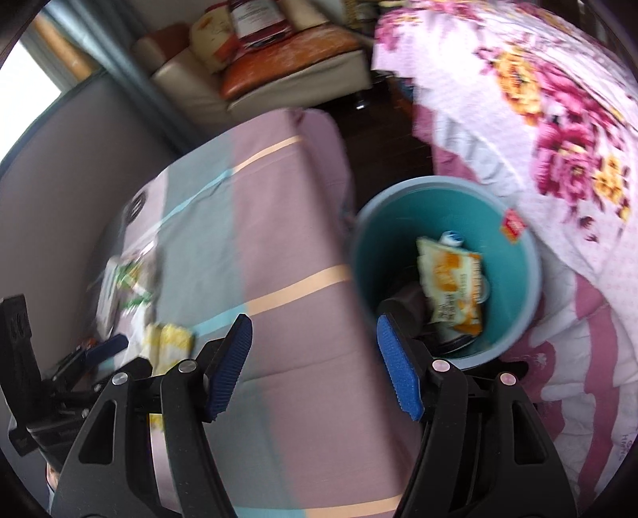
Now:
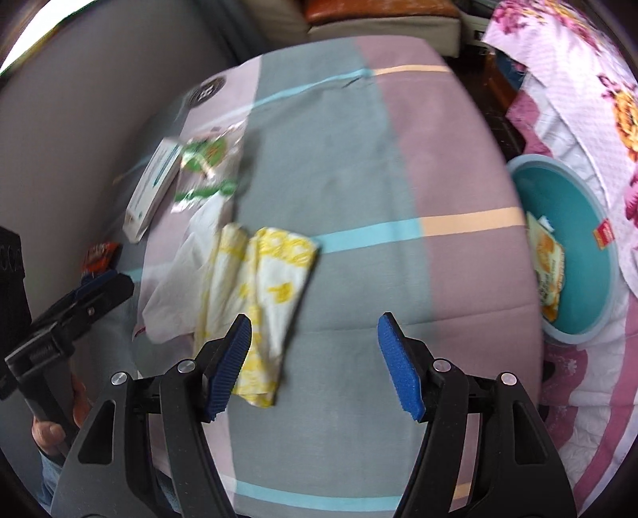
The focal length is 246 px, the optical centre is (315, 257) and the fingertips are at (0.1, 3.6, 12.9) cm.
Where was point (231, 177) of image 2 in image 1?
[149, 288]
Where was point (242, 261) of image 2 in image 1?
[159, 347]
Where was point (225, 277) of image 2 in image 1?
[151, 359]
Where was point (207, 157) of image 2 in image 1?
[133, 276]
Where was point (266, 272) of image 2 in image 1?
[168, 354]
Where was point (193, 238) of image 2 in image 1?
[135, 334]
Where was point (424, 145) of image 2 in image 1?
[254, 237]
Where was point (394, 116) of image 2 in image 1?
[237, 216]
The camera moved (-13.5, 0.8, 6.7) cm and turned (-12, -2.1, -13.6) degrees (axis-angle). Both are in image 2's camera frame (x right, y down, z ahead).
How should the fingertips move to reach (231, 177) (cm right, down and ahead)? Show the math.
In image 1: (149, 288)
Lens distortion: too large to triangulate
Depth ≈ 21.3 cm
Right of the camera ≈ -7.9 cm
Down from the camera ≈ -7.6 cm
From the fingertips = (right, down, depth) − fingertips = (-7.9, -7.6, 21.3) − (0.1, 3.6, 12.9) = (-8.0, -11.2, 8.4) cm
Between the fingers? no
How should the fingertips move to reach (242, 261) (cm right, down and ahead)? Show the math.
In image 1: (159, 347)
Lens distortion: too large to triangulate
Depth ≈ 18.6 cm
Right of the camera ≈ -5.7 cm
Down from the camera ≈ 0.3 cm
From the fingertips = (right, down, depth) − fingertips = (-5.7, 0.3, 18.6) − (0.1, 3.6, 12.9) = (-5.8, -3.3, 5.7) cm
Between the fingers? no
